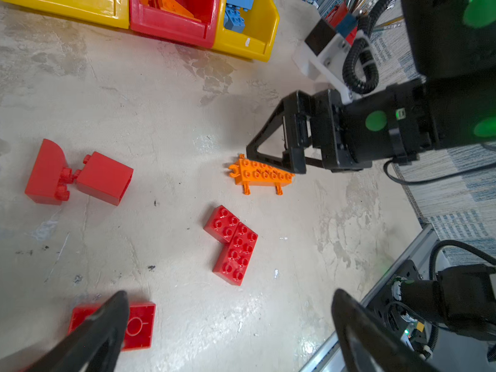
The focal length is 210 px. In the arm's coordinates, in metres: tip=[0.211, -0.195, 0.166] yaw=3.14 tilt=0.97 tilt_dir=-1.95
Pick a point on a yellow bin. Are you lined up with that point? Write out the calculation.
Yellow bin: pixel (250, 44)
Spot straight below the gripper: (157, 287)
Error right in the image ≈ 0.102 m
Error up in the image ≈ 0.355 m
Image right, in the arm's axes = (cos(yaw), sin(yaw)) = (cos(3.14), sin(3.14)) = (-1.000, 0.002)
Image up, in the arm's axes = (-sin(yaw), cos(yaw)) = (-0.002, -1.000)
Move = error right · image right + error up · image up = 0.102 · (-1.000, 0.002) + 0.355 · (-0.002, -1.000) = (-0.103, -0.355) m
Goal = tip + move = (0.211, -0.195) + (-0.103, -0.355) = (0.108, -0.550) m
Length of the move = √((-0.103)² + (-0.355)²) = 0.370 m
Lined up (within 0.02 m)? 0.370 ≥ 0.02, so no
